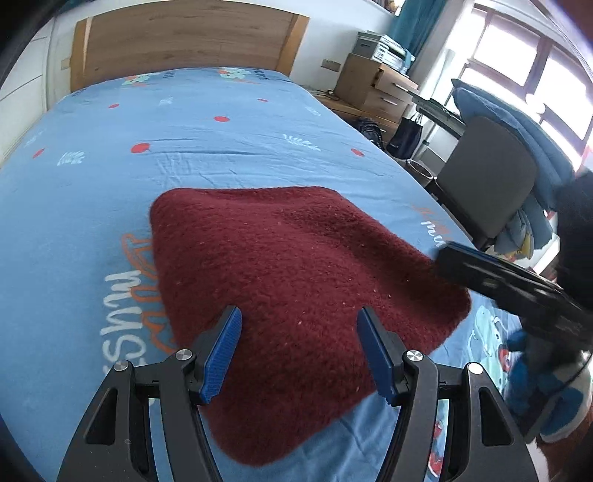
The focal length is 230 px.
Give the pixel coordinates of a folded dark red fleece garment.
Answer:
(297, 282)

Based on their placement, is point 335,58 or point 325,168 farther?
point 335,58

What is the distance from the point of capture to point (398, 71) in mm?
1290

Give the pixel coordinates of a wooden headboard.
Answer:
[185,41]

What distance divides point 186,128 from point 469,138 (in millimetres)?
1100

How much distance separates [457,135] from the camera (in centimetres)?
103.9

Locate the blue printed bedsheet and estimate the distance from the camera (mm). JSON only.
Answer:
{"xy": [185, 141], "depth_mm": 438}

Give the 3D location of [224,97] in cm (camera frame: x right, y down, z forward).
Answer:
(-28.4, -57.6, 70.3)

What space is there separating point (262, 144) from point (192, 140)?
0.17 meters

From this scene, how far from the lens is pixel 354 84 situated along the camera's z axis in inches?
55.72

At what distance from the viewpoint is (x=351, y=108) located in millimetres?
1418

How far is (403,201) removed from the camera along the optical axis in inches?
21.46

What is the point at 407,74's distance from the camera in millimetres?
1338

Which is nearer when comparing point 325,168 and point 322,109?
point 325,168

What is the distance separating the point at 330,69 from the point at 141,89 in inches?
57.45

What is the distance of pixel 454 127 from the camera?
103.4cm

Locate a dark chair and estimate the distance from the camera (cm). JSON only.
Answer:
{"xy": [486, 185], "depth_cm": 71.1}

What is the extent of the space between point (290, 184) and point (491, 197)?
0.88 m

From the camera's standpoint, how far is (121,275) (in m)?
0.22

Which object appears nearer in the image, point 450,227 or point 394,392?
point 394,392

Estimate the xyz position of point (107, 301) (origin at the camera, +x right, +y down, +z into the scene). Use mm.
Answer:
(-222, 61, 192)
